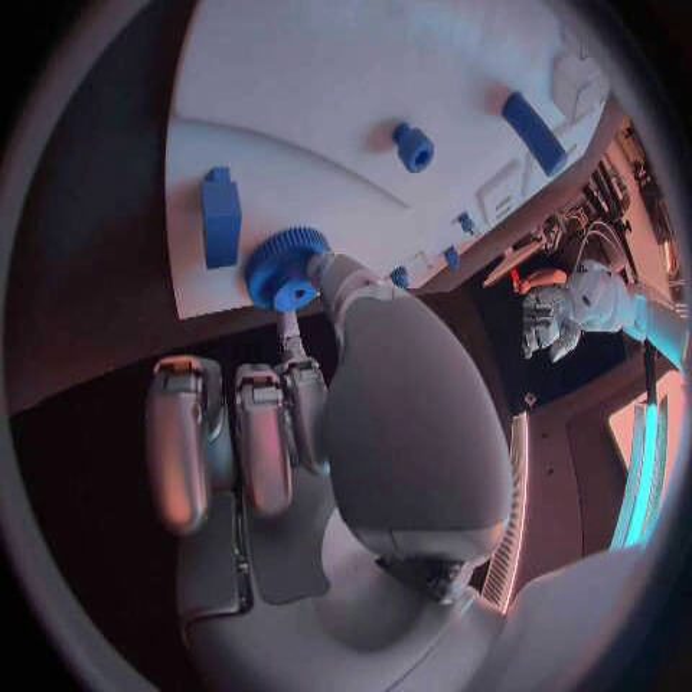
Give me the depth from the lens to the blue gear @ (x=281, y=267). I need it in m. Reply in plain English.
Relative to the camera, the blue gear @ (x=281, y=267) sits at a depth of 0.106 metres.
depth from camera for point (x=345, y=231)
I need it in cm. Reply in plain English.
From the lens, point (x=345, y=231) is about 12.3 centimetres away.
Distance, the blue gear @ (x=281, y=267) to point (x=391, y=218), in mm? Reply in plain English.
The blue gear @ (x=281, y=267) and point (x=391, y=218) sit about 86 millimetres from each other.
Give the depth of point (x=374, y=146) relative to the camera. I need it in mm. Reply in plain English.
Seen from the camera, point (x=374, y=146) lies at a depth of 62 millimetres.
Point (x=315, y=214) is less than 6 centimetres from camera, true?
No
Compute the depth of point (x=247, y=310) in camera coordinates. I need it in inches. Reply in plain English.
The camera is separated from point (x=247, y=310) by 6.1 inches.
